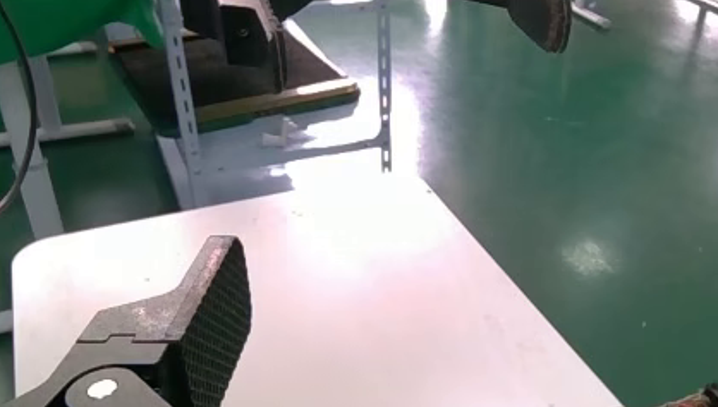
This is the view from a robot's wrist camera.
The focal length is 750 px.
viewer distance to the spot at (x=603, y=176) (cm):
233
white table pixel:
(x=294, y=306)
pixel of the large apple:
Not found.
